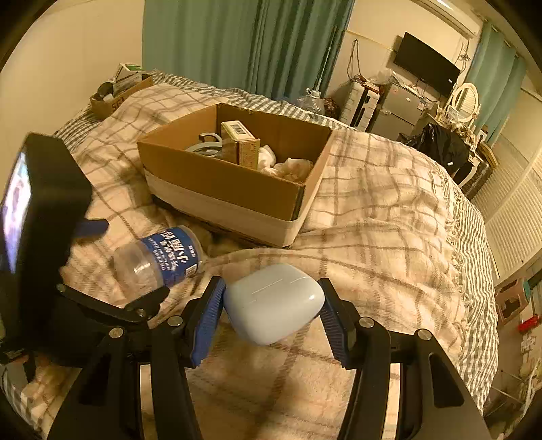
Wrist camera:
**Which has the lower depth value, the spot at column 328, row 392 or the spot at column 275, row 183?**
the spot at column 328, row 392

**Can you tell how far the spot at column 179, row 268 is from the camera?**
196 mm

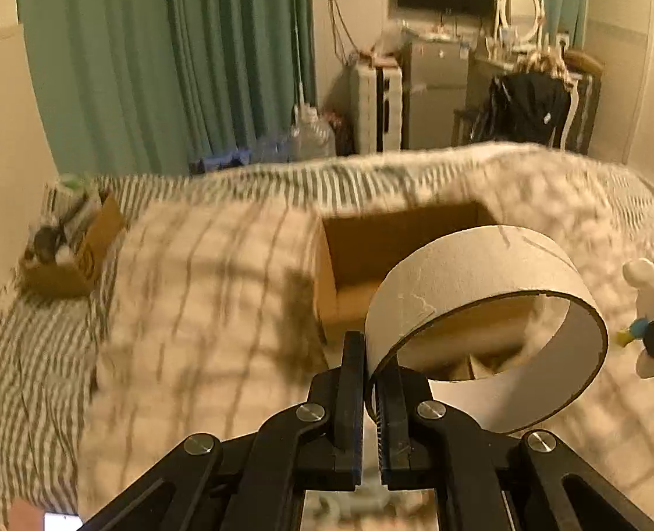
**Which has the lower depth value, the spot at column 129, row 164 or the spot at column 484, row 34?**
the spot at column 129, row 164

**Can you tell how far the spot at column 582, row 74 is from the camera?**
1890 mm

